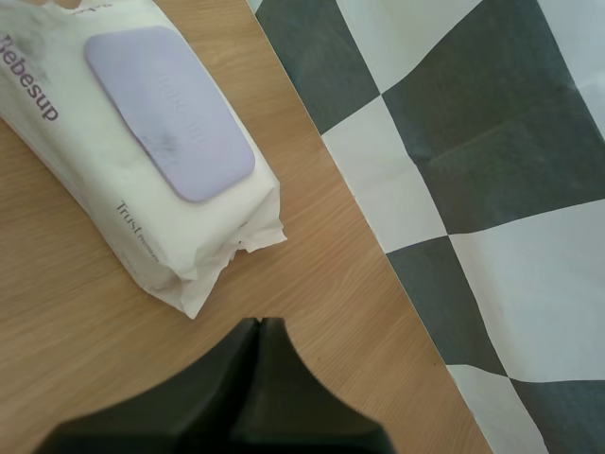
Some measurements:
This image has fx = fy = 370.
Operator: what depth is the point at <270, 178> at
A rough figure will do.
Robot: Around 28 centimetres.
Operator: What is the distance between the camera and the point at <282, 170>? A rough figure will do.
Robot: Maybe 37 centimetres.
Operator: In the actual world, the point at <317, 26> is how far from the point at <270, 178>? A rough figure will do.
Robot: Looks like 20 centimetres.
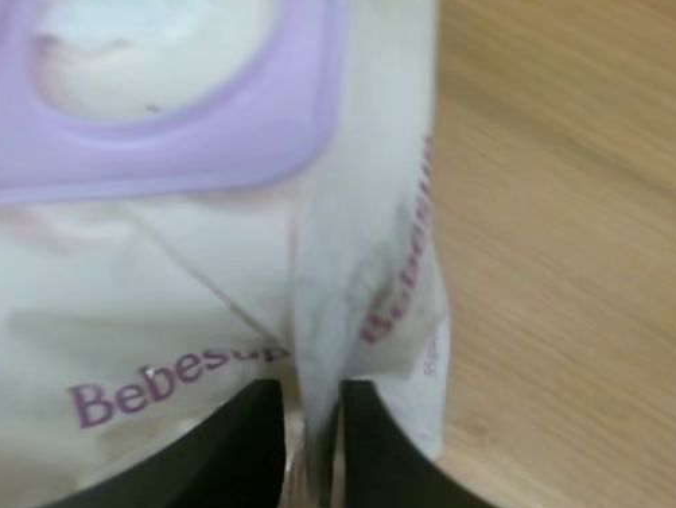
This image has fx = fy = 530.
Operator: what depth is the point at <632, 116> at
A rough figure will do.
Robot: Around 20 centimetres.
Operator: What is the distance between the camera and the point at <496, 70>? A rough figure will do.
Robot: Maybe 21 centimetres.
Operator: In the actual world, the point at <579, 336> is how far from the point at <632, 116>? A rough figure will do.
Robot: Looks like 10 centimetres.
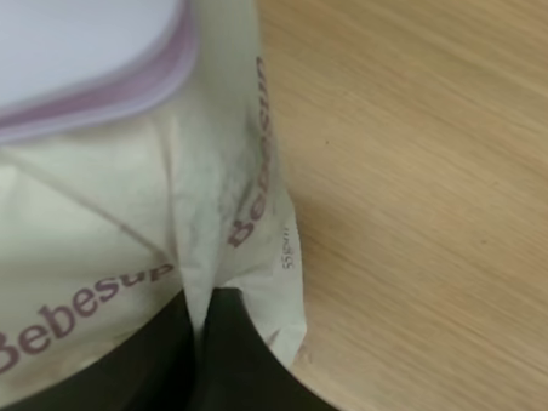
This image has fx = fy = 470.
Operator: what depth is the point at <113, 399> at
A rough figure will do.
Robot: Around 6 centimetres.
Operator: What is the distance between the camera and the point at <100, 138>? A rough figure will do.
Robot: Maybe 9 centimetres.
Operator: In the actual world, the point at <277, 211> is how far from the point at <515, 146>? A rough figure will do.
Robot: Looks like 13 centimetres.
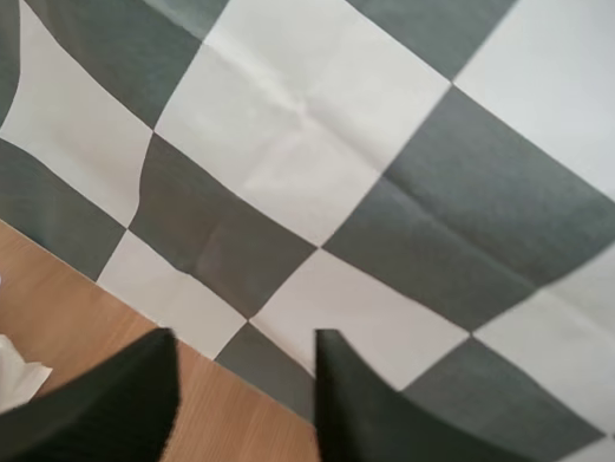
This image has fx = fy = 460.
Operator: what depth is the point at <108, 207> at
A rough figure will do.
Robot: Around 46 centimetres.
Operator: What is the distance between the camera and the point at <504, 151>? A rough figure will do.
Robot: Maybe 31 centimetres.
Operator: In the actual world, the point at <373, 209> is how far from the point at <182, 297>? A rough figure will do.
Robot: Looks like 25 centimetres.
